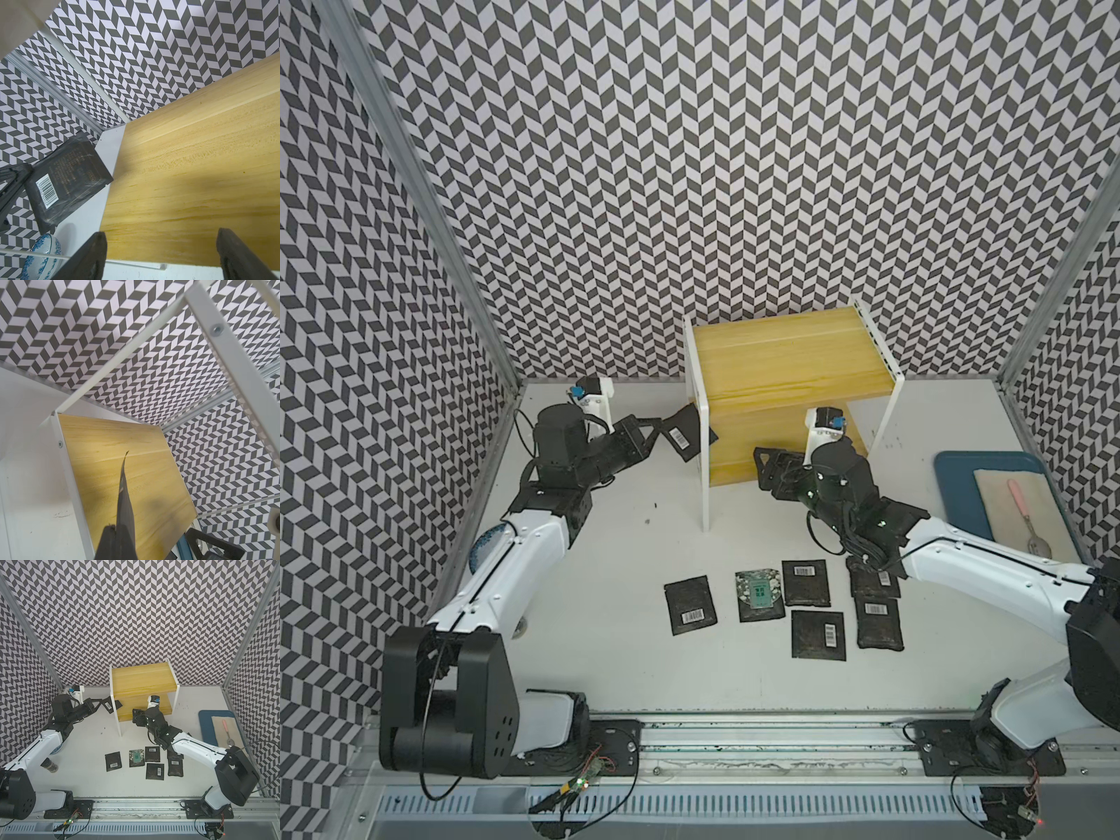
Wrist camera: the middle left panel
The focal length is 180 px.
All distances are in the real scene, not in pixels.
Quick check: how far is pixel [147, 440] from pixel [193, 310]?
About 268 millimeters
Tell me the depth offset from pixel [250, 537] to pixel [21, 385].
About -383 millimeters
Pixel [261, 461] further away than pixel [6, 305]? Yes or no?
Yes
